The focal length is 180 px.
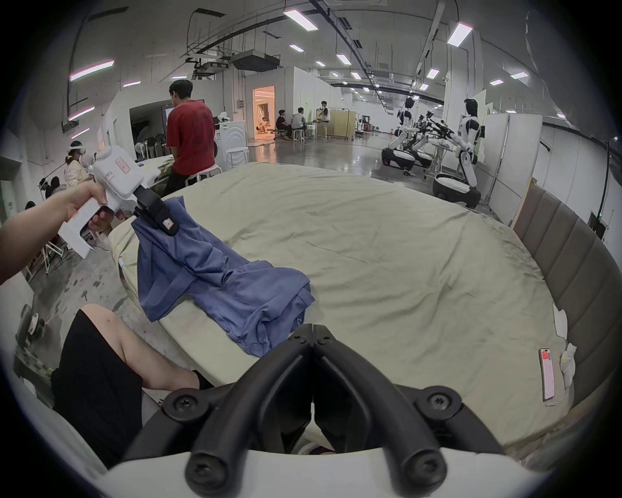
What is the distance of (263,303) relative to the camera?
0.300m

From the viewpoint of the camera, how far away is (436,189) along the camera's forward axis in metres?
2.163

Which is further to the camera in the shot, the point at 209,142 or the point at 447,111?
the point at 447,111

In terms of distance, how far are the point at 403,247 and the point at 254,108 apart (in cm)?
849.5

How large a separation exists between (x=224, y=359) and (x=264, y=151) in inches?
207.92

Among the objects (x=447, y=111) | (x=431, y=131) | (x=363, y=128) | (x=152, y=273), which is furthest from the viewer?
(x=363, y=128)

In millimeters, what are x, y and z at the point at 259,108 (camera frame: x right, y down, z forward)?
(-2193, -6089, 6283)

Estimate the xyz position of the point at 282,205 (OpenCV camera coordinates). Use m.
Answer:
(-0.107, -0.164, 0.677)

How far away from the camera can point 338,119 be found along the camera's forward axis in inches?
240.31

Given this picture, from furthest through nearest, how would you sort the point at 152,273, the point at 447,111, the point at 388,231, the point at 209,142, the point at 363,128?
1. the point at 363,128
2. the point at 447,111
3. the point at 209,142
4. the point at 388,231
5. the point at 152,273

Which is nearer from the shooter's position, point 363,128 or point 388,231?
point 388,231

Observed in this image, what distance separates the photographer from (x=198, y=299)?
0.319 metres

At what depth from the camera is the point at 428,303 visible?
1.130 feet

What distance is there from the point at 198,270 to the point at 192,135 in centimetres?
135.5

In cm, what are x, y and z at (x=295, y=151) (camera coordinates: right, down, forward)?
(-39.5, -261.7, 449.9)

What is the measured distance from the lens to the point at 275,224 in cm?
57.1

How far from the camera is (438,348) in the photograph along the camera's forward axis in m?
0.261

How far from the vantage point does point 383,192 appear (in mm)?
854

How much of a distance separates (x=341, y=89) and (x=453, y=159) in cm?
489.3

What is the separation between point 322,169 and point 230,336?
43.69 inches

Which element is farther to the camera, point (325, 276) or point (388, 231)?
point (388, 231)

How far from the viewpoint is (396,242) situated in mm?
517

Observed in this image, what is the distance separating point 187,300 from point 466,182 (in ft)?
10.215
